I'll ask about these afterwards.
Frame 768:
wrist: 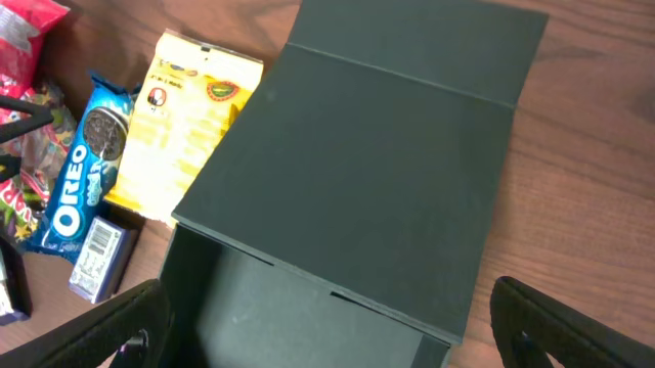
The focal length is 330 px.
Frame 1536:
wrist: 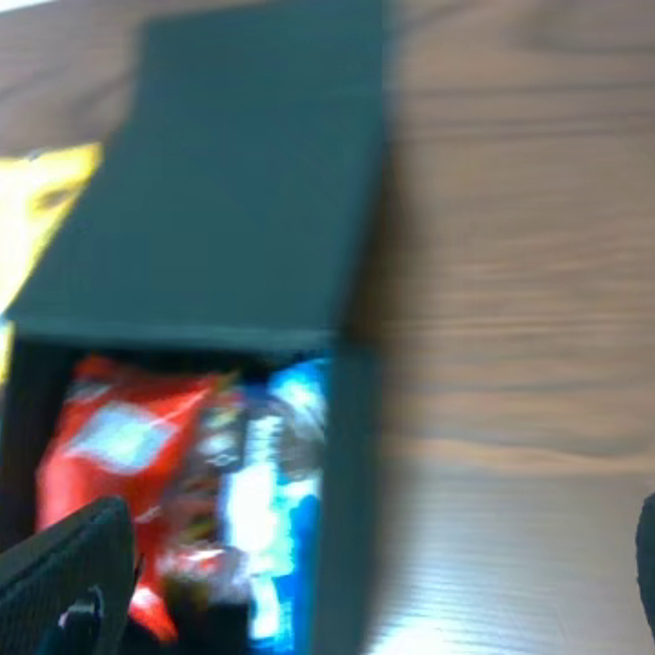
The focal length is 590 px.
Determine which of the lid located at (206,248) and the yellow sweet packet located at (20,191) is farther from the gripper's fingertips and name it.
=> yellow sweet packet
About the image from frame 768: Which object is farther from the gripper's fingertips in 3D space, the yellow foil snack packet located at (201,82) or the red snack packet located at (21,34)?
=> red snack packet
